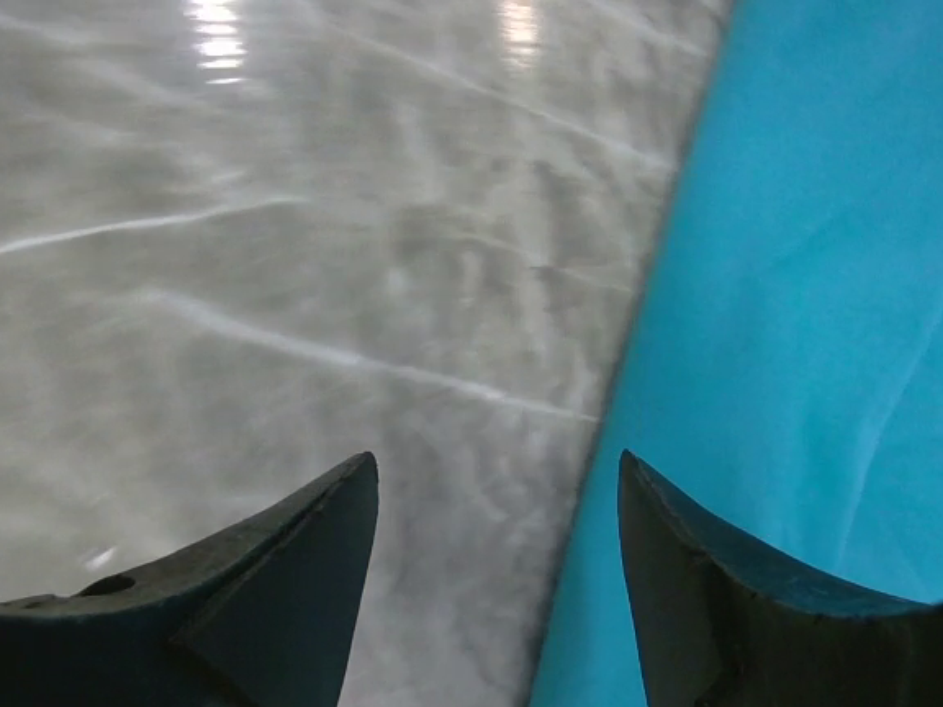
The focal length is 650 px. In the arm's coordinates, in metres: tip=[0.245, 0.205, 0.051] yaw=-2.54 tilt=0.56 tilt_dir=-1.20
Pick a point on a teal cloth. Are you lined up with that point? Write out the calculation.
Teal cloth: at (822, 380)
Going straight down, the gripper lands at: (480, 406)
Offset right in the image ≈ 0.106 m
Offset up in the image ≈ 0.004 m
Image right, in the arm's axes = (cos(yaw), sin(yaw)) = (cos(-2.54), sin(-2.54)) = (-0.824, -0.566)
Image up, in the arm's axes = (-sin(yaw), cos(yaw)) = (0.566, -0.824)
Move = offset right × image right + offset up × image up = 0.106 × (-0.824, -0.566) + 0.004 × (0.566, -0.824) = (-0.085, -0.063) m
Target = tip + move = (0.245, 0.205) + (-0.085, -0.063) = (0.160, 0.142) m
Length of the move = √((-0.085)² + (-0.063)²) = 0.106 m
Lined up (within 0.02 m)? 0.106 ≥ 0.02, so no
